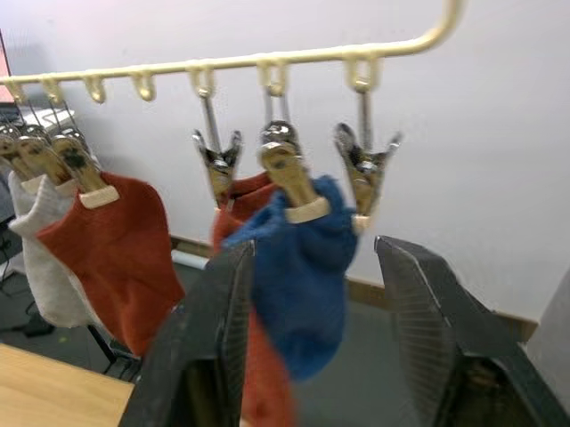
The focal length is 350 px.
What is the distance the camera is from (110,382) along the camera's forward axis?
1.011 ft

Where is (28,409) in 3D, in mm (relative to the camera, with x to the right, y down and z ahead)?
(-220, 170, 293)

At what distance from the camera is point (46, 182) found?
24.1cm

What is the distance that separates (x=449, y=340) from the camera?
63 mm

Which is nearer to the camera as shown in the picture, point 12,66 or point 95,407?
point 95,407

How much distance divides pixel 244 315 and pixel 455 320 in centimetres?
4.4

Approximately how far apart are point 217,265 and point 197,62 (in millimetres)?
120

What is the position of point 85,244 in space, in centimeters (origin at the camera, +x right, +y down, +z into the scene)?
(-14.6, 2.4, 25.1)

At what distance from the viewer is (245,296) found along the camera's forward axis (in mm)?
82

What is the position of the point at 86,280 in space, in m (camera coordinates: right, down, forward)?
(-0.156, 0.054, 0.269)

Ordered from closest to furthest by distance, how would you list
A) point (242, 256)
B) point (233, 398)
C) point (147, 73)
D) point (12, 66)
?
1. point (233, 398)
2. point (242, 256)
3. point (147, 73)
4. point (12, 66)

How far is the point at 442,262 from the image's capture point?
80mm

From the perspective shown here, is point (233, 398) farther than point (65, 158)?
No

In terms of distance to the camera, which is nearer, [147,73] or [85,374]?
[147,73]

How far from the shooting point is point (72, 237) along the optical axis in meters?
0.24

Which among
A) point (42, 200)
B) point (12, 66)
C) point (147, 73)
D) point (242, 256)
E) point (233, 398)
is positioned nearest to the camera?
point (233, 398)

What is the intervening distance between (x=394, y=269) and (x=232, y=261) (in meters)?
0.04

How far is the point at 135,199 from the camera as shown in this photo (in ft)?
0.84

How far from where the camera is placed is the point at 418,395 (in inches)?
2.91

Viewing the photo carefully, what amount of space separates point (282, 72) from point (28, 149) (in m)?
0.19

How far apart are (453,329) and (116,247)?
252 mm

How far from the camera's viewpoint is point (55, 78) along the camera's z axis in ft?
0.67
